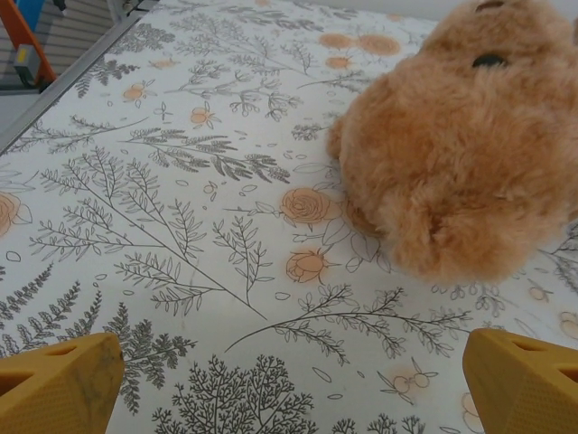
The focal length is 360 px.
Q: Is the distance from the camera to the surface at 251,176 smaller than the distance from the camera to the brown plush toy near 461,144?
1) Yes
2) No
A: 2)
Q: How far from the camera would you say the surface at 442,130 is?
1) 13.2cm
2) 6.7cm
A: 1)
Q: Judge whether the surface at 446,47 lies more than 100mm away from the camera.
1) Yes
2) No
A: 1)
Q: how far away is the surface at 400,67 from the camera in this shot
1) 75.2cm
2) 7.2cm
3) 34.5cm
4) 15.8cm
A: 4)
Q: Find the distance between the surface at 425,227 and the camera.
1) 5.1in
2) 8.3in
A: 1)
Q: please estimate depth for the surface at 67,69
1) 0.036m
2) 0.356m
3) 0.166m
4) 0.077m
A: 2)
